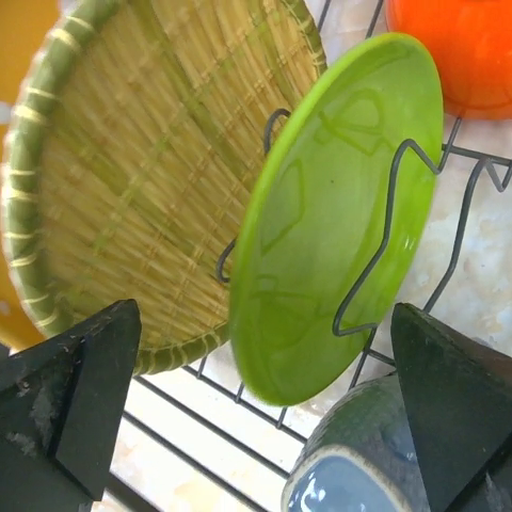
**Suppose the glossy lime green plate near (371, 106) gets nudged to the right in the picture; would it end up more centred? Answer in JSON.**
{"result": "no"}

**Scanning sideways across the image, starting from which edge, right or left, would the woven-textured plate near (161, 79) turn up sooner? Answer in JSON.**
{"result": "left"}

